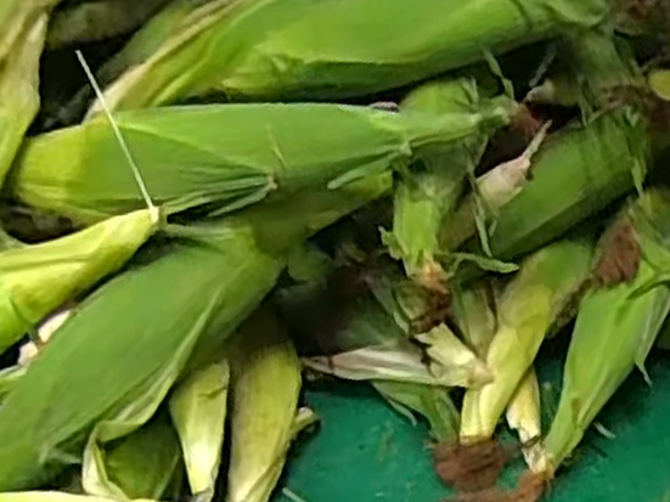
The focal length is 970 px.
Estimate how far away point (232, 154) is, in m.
0.54
